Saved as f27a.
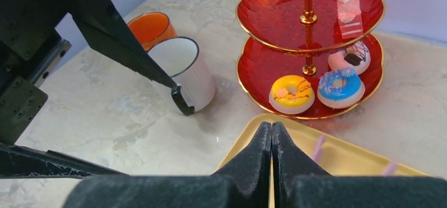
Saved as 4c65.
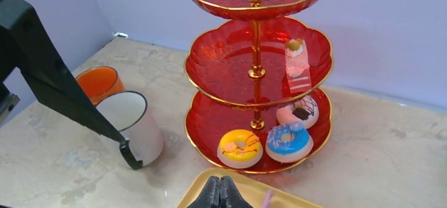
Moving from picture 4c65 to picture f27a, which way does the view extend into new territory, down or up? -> Down
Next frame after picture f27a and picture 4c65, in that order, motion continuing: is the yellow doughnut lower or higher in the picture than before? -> Lower
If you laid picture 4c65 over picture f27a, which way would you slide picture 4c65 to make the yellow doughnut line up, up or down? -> Up
